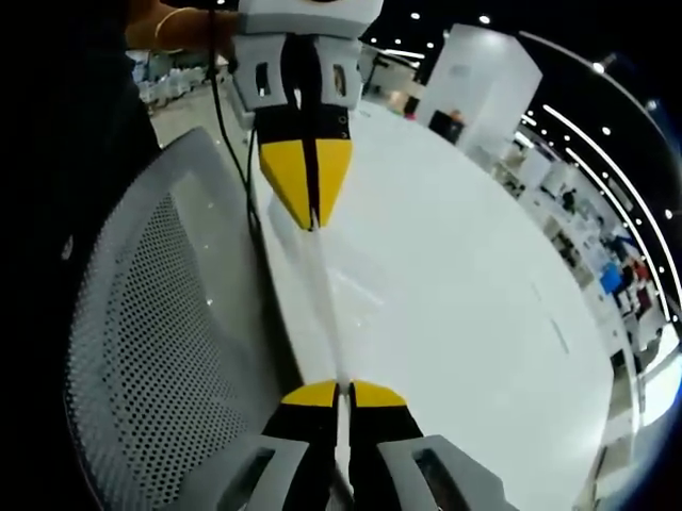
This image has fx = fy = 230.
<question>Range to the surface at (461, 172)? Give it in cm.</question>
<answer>77.8 centimeters.</answer>
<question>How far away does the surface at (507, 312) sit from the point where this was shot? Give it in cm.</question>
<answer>33.8 centimeters.</answer>
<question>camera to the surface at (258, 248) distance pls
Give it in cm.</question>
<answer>28.4 centimeters.</answer>
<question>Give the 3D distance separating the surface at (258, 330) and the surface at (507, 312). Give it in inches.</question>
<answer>16.5 inches.</answer>
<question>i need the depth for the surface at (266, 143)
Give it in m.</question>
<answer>0.096 meters.</answer>
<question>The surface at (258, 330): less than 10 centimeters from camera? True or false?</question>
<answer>False.</answer>
